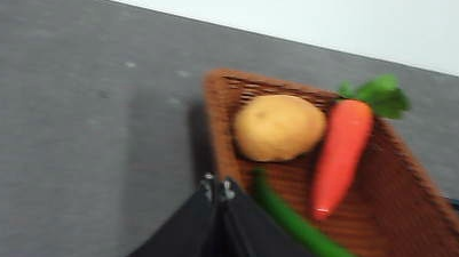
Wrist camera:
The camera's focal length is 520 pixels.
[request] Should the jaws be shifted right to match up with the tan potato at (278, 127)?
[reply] yep
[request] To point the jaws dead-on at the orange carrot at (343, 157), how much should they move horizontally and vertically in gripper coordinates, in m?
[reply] 0.111 m right, then 0.147 m down
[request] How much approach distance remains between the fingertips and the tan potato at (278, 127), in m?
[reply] 0.302 m
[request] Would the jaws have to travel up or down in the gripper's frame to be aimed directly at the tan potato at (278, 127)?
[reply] down
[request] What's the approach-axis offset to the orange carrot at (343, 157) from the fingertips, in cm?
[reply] 29.9 cm
